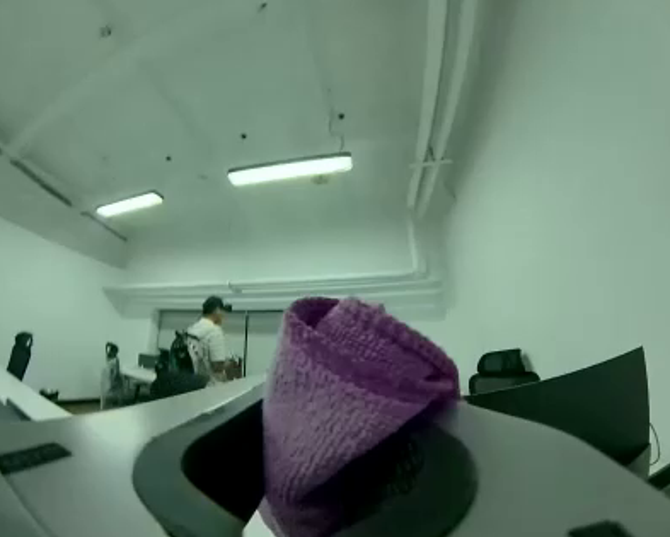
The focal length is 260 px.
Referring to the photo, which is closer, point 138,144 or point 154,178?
point 138,144

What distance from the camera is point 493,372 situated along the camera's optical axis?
167.5cm

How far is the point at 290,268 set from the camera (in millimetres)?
3641

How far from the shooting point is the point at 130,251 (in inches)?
167.42

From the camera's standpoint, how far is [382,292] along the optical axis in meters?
3.494

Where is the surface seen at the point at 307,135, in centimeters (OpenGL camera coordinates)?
(-28.2, 146.5, -260.7)

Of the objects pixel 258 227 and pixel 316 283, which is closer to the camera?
pixel 316 283

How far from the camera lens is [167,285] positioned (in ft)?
11.001

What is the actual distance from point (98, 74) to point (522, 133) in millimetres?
3525

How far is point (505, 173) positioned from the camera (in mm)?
1624

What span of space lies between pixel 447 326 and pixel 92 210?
6.001 meters

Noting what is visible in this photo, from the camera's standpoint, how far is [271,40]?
1.576 metres

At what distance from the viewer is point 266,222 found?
12.743ft

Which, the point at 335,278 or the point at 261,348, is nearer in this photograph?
the point at 335,278

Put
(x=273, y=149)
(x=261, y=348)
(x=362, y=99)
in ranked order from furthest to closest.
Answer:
(x=261, y=348)
(x=273, y=149)
(x=362, y=99)

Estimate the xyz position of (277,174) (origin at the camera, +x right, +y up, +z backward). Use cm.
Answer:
(-54.3, 89.1, -230.0)

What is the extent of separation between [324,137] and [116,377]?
4.158m

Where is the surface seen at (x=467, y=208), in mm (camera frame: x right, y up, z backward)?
(1351, 584, -2438)

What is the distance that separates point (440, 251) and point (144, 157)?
413.1 centimetres

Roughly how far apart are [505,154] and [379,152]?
5.150 ft

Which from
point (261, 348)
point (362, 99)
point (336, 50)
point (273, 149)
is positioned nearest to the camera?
point (336, 50)

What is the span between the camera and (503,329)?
1.907 meters

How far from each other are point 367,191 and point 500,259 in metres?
2.115
